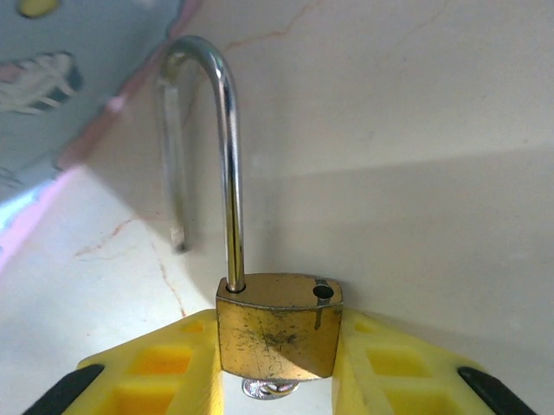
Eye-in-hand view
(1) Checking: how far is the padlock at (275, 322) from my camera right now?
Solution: 8.1 cm
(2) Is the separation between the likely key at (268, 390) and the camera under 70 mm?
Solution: No
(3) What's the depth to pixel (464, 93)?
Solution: 6.6 cm
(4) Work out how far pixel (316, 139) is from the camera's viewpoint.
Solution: 7.8 cm
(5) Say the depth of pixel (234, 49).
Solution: 7.6 cm
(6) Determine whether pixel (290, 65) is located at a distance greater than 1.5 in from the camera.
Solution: Yes
